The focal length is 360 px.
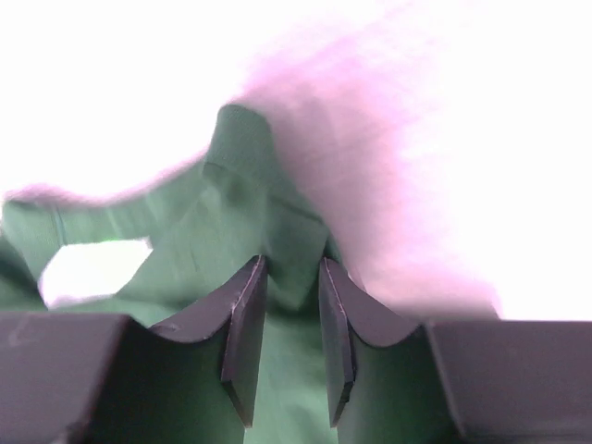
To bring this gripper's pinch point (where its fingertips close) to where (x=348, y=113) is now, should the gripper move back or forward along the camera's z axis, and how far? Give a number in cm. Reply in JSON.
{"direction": "back", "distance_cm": 2.0}

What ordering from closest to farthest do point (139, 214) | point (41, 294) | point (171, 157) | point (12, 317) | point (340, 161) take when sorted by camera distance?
point (12, 317)
point (340, 161)
point (171, 157)
point (139, 214)
point (41, 294)

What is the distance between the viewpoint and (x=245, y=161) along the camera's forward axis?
0.143m

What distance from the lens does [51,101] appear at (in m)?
0.175

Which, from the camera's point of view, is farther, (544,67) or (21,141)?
(21,141)

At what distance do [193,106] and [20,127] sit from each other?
10.8 cm

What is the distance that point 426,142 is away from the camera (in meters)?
0.124

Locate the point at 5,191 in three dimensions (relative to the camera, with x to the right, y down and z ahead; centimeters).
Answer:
(-16.8, -1.7, 20.6)

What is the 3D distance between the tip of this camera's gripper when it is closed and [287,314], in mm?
24

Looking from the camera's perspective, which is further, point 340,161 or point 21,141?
point 21,141

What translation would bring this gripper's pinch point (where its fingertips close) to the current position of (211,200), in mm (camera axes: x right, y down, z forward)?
(-35, -27, 9)

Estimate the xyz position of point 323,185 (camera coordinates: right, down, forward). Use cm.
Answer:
(1.0, -1.4, 14.1)

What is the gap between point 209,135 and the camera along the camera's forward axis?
15.1 centimetres

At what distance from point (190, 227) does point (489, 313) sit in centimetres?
13.2

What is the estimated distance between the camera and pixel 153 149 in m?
0.163

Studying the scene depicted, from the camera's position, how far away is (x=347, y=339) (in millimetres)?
66

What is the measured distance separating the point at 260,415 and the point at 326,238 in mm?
107

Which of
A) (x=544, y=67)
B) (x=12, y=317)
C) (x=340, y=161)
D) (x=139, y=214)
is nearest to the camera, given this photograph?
(x=12, y=317)

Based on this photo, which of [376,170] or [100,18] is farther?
[100,18]

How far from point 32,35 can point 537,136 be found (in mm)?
215

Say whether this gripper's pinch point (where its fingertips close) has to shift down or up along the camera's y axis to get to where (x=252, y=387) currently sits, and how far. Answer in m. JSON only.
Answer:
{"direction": "down", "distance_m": 0.031}

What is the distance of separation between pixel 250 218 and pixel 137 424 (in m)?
0.112

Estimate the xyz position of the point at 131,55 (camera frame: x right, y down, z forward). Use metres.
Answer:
(-0.071, -0.071, 0.153)

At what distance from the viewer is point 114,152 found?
0.171 metres

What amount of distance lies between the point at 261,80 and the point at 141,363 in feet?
0.391

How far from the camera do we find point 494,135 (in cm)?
11.6

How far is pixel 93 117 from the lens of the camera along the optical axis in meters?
0.169
